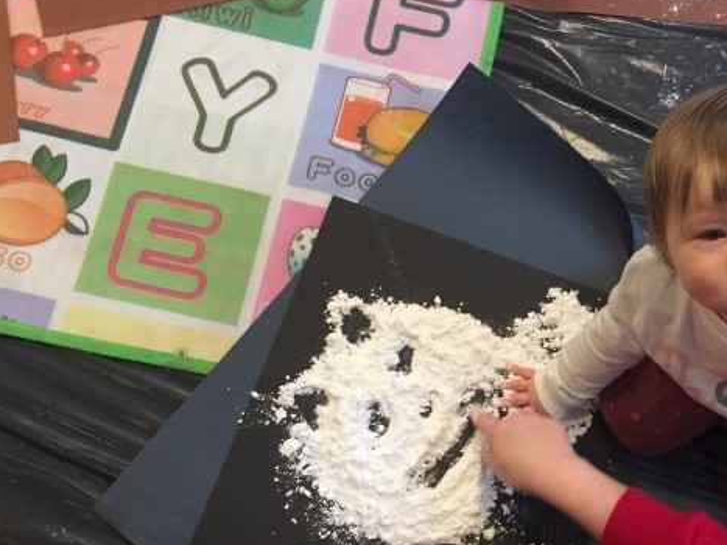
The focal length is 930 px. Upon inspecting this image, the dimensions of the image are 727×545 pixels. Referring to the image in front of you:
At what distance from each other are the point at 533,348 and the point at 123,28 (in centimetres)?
57

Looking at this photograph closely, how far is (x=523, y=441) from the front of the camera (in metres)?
0.82

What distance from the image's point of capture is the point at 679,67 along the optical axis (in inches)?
40.0

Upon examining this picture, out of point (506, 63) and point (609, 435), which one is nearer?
point (609, 435)

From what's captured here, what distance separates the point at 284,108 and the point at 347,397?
34 centimetres

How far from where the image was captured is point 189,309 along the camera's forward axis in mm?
953

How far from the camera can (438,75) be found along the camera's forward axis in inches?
40.7

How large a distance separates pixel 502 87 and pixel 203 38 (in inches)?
13.1

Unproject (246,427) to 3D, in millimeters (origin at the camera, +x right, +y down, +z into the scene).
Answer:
(-109, 146, 886)

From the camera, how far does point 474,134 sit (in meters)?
0.99

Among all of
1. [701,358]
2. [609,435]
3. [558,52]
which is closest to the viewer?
[701,358]

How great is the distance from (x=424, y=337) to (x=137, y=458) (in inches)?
11.4

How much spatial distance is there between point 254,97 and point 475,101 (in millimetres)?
239

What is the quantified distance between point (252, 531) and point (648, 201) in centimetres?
46

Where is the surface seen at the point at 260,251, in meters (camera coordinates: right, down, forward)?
(-0.10, -0.02, 0.97)

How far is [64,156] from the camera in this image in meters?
1.02

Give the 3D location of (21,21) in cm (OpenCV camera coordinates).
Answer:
(-37, -27, 107)

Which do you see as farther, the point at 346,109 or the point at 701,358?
the point at 346,109

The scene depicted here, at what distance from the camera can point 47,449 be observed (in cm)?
90

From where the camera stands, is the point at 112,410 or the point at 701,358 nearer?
the point at 701,358

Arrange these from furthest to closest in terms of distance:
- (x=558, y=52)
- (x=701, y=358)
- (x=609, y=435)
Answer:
(x=558, y=52)
(x=609, y=435)
(x=701, y=358)

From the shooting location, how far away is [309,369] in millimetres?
899

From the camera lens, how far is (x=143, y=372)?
0.93 metres
